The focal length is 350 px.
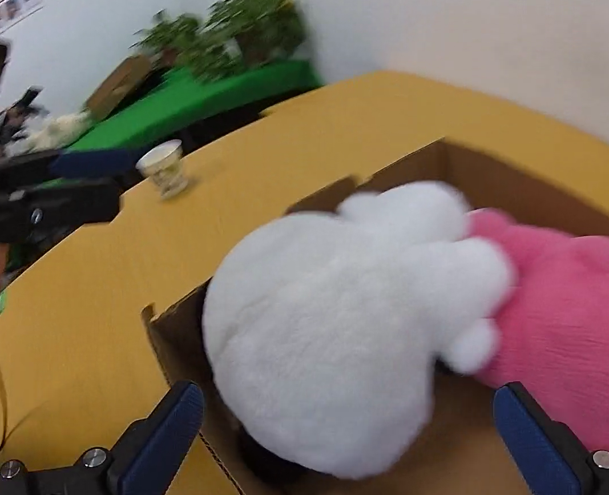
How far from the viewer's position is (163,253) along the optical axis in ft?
1.33

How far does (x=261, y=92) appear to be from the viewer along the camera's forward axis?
995 millimetres

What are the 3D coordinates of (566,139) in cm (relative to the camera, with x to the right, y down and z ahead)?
(43.1, -19.8, 45.2)

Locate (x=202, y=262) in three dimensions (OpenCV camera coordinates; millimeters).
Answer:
(-112, 15, 375)

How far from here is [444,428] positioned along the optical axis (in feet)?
0.64

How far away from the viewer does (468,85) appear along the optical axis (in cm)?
66.1

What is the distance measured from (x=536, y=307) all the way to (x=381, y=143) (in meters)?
0.39

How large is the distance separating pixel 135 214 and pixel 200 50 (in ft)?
2.40

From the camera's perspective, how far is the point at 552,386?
14.1 cm

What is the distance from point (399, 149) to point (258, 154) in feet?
0.70

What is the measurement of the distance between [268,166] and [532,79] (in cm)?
53.2

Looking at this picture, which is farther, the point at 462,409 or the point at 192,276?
the point at 192,276

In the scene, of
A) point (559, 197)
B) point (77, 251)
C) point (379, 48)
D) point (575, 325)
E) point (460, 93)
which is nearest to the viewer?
point (575, 325)

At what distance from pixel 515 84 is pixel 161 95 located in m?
1.06

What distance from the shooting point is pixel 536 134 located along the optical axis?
1.546ft

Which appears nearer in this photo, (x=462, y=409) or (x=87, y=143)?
(x=462, y=409)

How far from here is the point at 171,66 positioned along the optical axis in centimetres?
140.0

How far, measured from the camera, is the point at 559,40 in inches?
16.74

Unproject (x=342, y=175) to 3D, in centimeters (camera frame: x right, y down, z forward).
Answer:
(4.7, -9.3, 44.6)

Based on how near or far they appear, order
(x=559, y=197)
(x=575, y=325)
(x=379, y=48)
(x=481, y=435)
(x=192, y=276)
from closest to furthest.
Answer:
1. (x=575, y=325)
2. (x=481, y=435)
3. (x=559, y=197)
4. (x=192, y=276)
5. (x=379, y=48)

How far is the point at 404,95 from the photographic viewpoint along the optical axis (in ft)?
2.14

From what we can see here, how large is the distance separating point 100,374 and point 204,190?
0.29 m
